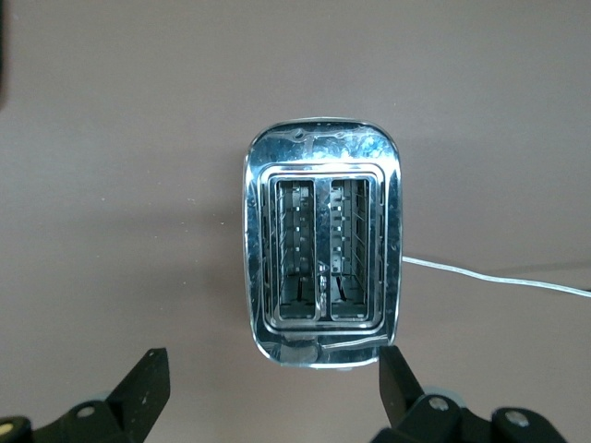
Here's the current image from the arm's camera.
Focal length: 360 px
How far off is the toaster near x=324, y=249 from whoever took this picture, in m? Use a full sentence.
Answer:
From the viewpoint of this photo, the toaster near x=324, y=249 is 0.342 meters away.
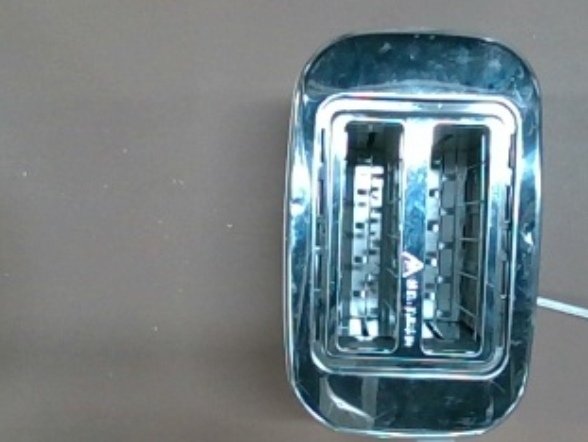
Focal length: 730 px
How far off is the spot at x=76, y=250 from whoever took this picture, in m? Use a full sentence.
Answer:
From the viewpoint of this photo, the spot at x=76, y=250 is 0.639 meters away.
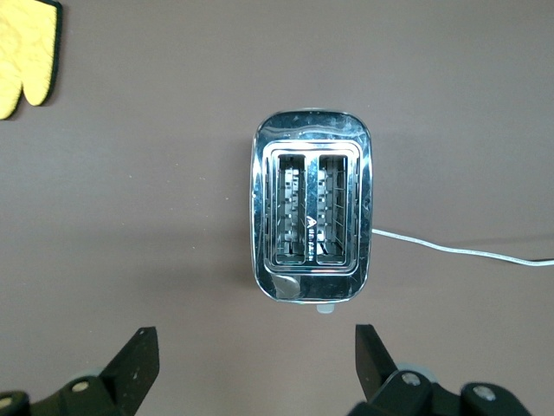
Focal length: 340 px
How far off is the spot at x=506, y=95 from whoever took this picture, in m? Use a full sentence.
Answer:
From the viewpoint of this photo, the spot at x=506, y=95 is 0.578 meters away.
